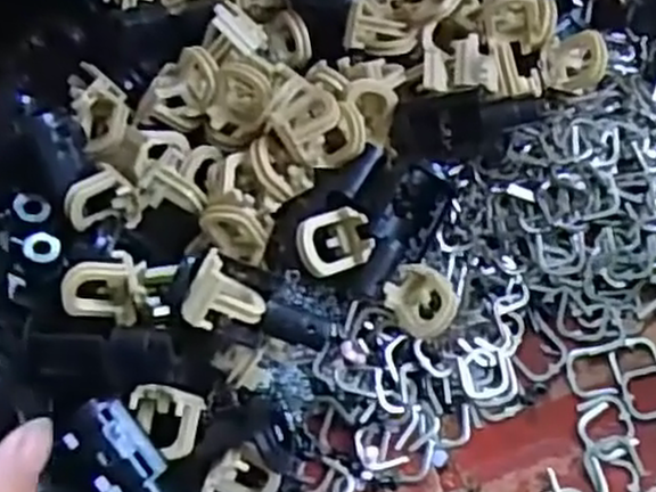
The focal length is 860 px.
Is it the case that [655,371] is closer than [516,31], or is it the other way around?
[655,371]

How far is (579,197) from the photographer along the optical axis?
0.330m

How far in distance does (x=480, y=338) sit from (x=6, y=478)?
16.6 cm

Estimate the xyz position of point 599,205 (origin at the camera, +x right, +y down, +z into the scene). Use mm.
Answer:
(106, -16, 330)

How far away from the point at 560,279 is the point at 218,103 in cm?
14.7

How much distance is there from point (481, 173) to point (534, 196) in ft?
0.075

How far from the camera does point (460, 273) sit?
0.324 m

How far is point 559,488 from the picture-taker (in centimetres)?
29.8

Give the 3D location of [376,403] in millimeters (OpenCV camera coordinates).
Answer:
(18, 57, 314)

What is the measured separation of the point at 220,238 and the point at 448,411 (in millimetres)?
105

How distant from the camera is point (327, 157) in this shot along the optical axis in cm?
32.1

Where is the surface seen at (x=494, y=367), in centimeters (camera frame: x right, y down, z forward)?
(6.2, 4.5, 31.7)

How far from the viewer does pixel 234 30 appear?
330mm

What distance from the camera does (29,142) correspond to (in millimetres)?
311

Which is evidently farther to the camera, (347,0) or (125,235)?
(347,0)

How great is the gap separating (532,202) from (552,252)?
0.021 meters

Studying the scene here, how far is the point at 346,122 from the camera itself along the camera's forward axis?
317 mm

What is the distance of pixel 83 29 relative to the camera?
354 millimetres

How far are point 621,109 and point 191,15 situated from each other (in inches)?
6.86

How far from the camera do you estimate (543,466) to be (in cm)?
30.3

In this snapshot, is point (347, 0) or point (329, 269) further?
point (347, 0)
